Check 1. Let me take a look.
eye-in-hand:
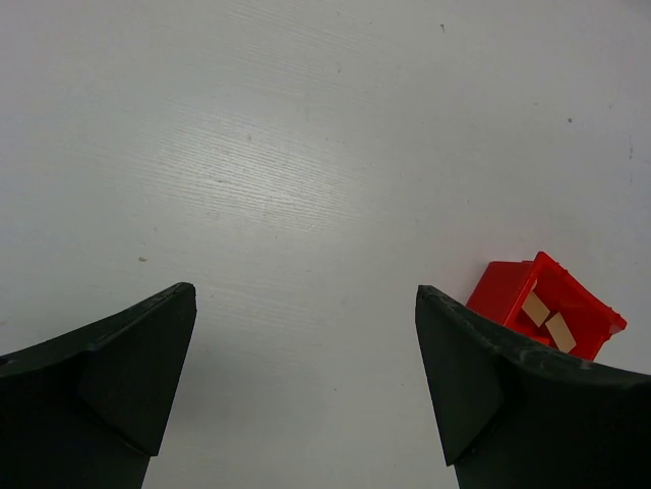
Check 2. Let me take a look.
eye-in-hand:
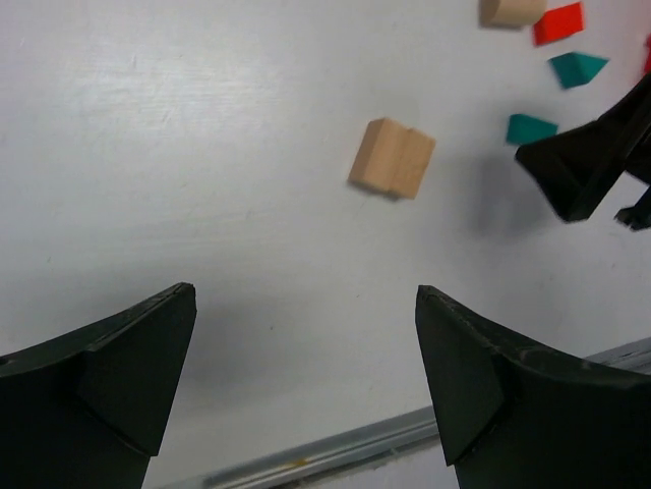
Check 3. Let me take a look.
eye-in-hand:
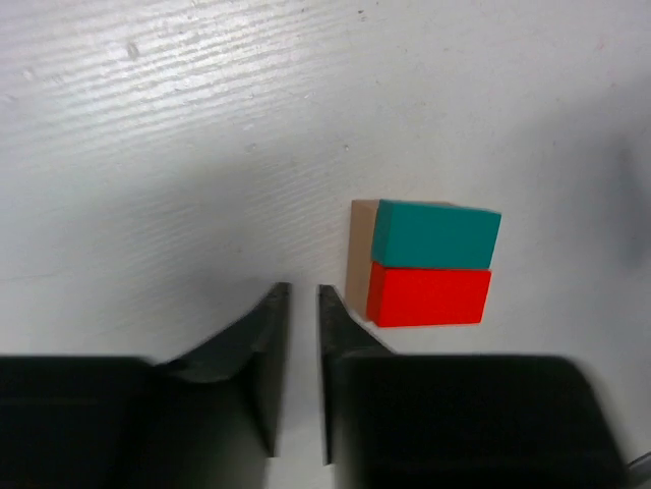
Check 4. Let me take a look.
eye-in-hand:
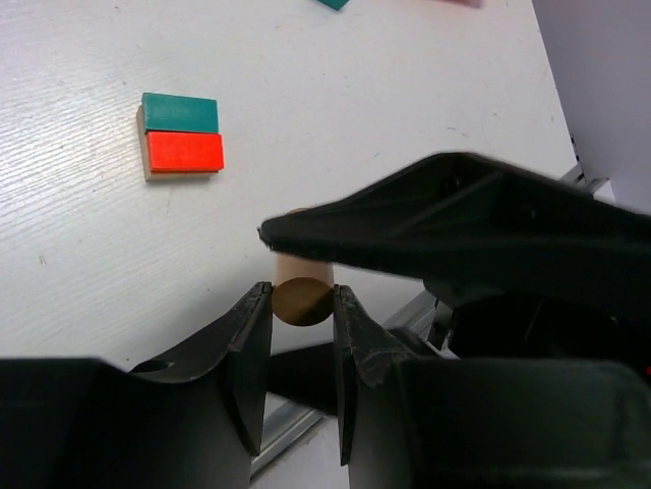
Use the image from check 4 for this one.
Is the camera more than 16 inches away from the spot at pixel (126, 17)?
no

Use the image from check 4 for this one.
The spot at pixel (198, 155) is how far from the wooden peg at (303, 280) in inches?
about 7.2 inches

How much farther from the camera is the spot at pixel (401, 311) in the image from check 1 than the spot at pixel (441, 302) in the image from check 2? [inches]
12.4 inches

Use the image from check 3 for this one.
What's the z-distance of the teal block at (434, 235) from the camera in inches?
about 6.1 inches

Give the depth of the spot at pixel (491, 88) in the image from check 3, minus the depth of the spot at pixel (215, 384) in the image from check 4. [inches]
4.7 inches

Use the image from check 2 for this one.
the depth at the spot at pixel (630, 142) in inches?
about 8.4 inches

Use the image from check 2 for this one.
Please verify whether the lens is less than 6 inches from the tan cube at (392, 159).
no

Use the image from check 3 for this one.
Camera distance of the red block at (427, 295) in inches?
about 6.4 inches

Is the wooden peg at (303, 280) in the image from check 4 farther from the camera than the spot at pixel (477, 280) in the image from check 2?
no

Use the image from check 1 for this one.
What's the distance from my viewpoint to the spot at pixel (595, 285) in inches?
about 20.3 inches

